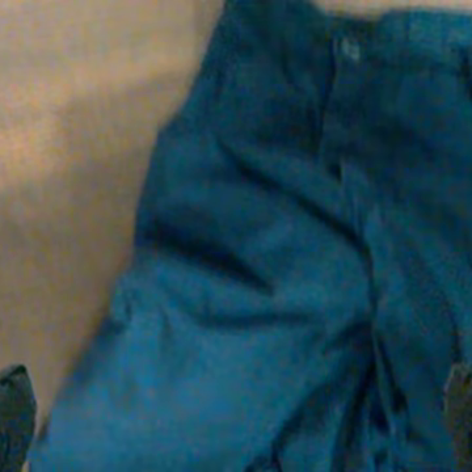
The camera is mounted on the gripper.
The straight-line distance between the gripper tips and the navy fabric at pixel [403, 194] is 24.1 cm.
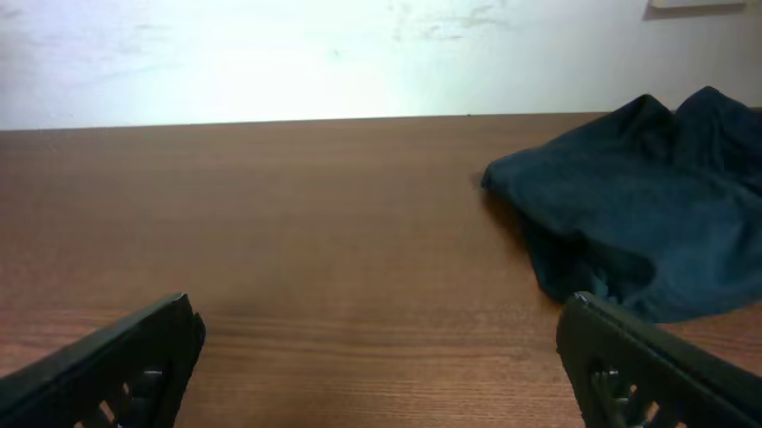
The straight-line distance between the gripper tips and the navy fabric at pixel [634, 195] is 29.4 cm.
